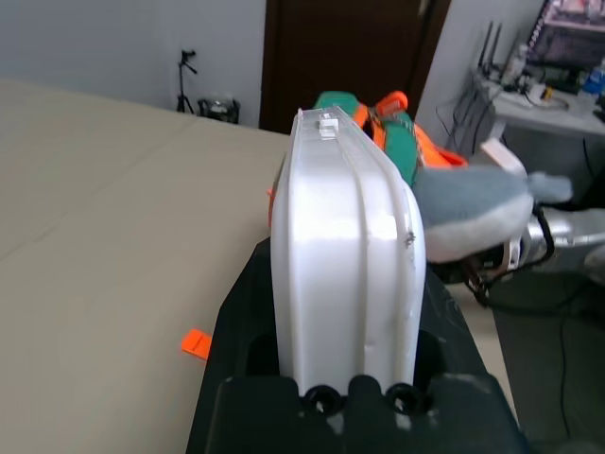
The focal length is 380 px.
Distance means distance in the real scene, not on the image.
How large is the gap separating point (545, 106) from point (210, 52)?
185.8 cm

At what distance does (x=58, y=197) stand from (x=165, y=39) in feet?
7.23

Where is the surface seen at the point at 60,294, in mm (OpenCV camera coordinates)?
(-254, 67, 387)

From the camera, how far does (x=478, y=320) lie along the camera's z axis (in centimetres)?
45.7

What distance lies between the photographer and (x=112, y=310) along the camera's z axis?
384mm

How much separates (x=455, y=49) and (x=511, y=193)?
207.1 centimetres

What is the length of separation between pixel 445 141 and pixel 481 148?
2103 mm

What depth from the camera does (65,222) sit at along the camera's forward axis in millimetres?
479

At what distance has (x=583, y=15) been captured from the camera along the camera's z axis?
158.4 centimetres

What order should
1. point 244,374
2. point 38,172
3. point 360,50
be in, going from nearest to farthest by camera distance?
point 244,374
point 38,172
point 360,50

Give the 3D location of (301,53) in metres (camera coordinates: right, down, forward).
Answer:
(-0.014, -1.046, 2.188)

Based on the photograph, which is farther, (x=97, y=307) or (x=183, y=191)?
(x=183, y=191)

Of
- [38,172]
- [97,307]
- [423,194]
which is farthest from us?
[38,172]

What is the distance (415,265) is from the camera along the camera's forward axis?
68 millimetres

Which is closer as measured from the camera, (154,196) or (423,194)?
(423,194)

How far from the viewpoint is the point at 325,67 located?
2204mm

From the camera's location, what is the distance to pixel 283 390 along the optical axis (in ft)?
0.21

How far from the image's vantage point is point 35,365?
1.057 feet

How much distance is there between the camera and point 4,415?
0.946ft

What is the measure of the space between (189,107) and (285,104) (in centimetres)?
69.3

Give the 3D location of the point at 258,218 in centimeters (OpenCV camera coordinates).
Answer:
(-6.7, -1.8, 56.1)

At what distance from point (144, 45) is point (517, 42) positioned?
2045 mm

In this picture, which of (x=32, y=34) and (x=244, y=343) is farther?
(x=32, y=34)
